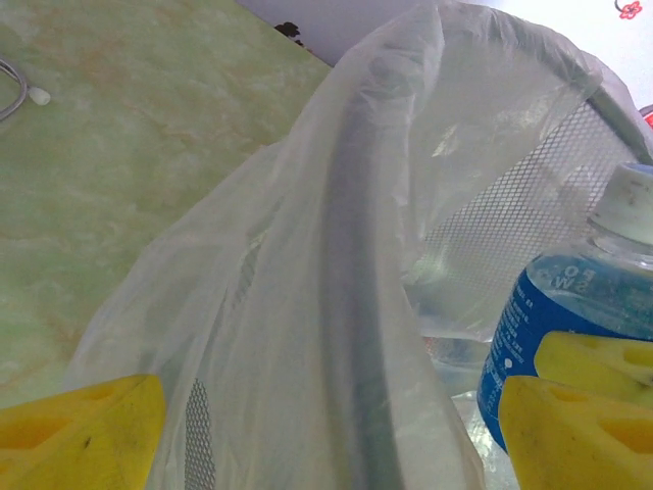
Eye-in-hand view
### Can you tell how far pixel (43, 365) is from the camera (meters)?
About 0.258 m.

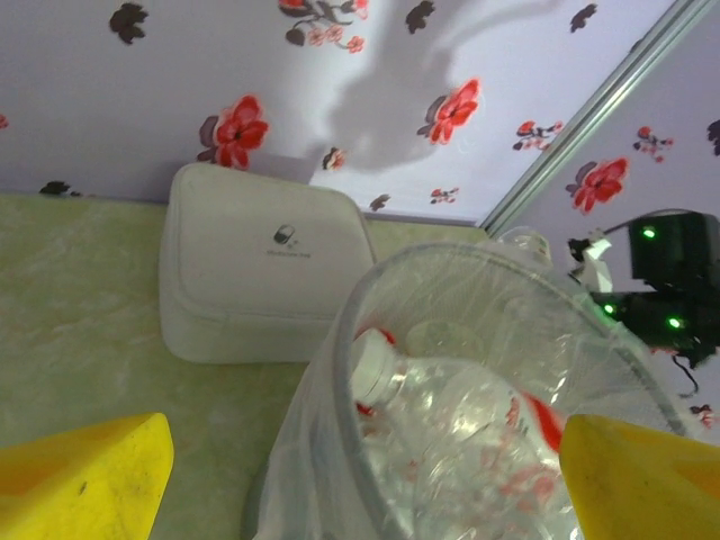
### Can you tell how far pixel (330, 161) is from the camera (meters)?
About 0.683 m.

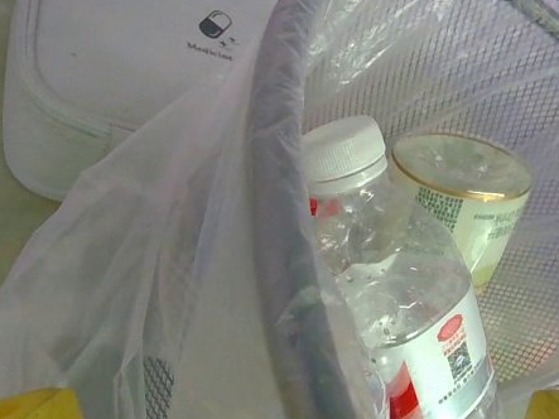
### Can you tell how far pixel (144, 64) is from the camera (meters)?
About 0.326 m.

